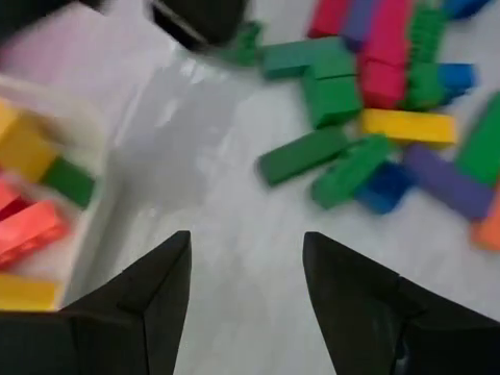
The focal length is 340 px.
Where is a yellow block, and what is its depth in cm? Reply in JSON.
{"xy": [406, 126], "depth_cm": 27.2}
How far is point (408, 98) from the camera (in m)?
0.272
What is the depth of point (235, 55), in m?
0.292
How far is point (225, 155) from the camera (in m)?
0.276
